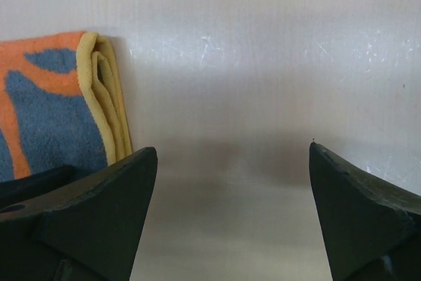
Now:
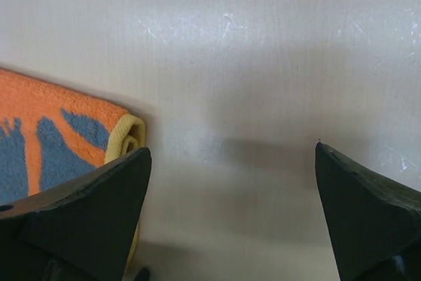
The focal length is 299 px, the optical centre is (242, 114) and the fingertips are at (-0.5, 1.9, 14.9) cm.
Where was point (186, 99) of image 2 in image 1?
[167, 115]
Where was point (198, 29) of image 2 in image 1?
[178, 51]
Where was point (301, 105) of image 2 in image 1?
[275, 117]
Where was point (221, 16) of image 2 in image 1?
[199, 39]
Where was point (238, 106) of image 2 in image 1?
[217, 120]
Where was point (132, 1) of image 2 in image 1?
[114, 25]
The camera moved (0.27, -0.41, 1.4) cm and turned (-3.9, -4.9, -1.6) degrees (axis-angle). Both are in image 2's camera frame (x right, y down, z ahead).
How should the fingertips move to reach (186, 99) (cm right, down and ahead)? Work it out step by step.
Match in image 1: (167, 115)
Lens distortion: small
Without the rotation = (167, 115) rotated by (3.9, 4.9, 1.6) degrees = (194, 93)
Parallax in x = 194 - 186 = 8 px, too small to triangulate
Depth by eye ~ 18.8 cm
Right of the camera = (x - centre x) * depth / focal length = (186 - 242) * 18.8 / 299 = -3.5 cm
Down from the camera = (y - centre y) * depth / focal length = (99 - 114) * 18.8 / 299 = -0.9 cm
From the fingertips = (right, down, depth) - fingertips = (-3.5, -0.9, 18.8) - (-0.5, 1.9, 14.9) = (-3.0, -2.8, 3.9) cm
Would the fingertips close on that exact spot? no
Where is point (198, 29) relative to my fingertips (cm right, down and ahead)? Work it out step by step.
Match in image 1: (178, 51)
Lens distortion: small
Without the rotation = (178, 51) rotated by (3.9, 4.9, 1.6) degrees = (206, 29)
Parallax in x = 206 - 198 = 8 px, too small to triangulate
Depth by eye ~ 17.8 cm
Right of the camera = (x - centre x) * depth / focal length = (198 - 242) * 17.8 / 299 = -2.6 cm
Down from the camera = (y - centre y) * depth / focal length = (29 - 114) * 17.8 / 299 = -5.1 cm
From the fingertips = (right, down, depth) - fingertips = (-2.6, -5.1, 17.8) - (-0.5, 1.9, 14.9) = (-2.1, -7.0, 2.9) cm
Would the fingertips close on that exact spot? no
